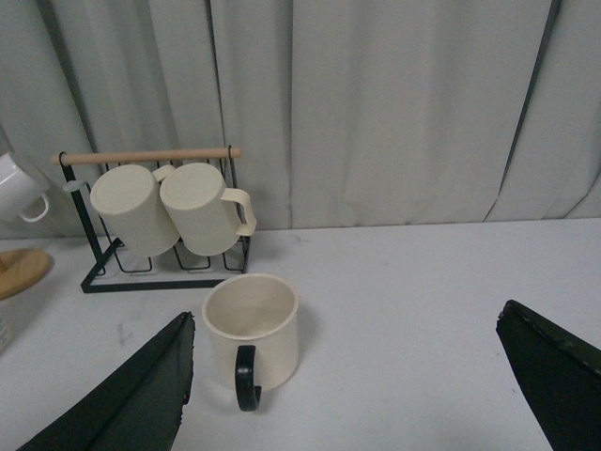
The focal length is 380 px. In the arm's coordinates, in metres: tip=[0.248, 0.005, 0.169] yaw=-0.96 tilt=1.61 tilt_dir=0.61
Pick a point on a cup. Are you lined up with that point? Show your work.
Cup: pixel (249, 312)
Spot straight below the gripper: below the picture
Error right in the picture ~ -0.076 m
Error up in the picture ~ 0.259 m
Picture right, in the arm's axes = (cos(yaw), sin(yaw)) = (cos(-0.96), sin(-0.96)) = (0.574, -0.819)
Picture up, in the arm's axes = (-sin(yaw), cos(yaw)) = (0.819, 0.574)
Move = error right * picture right + error up * picture up = -0.076 * (0.574, -0.819) + 0.259 * (0.819, 0.574) = (0.168, 0.211) m
New position = tip + move = (0.248, 0.005) + (0.168, 0.211) = (0.416, 0.216) m
Length of the move = sqrt(0.168**2 + 0.211**2) = 0.270 m
Lined up (within 0.02 m)? 0.270 >= 0.02, so no
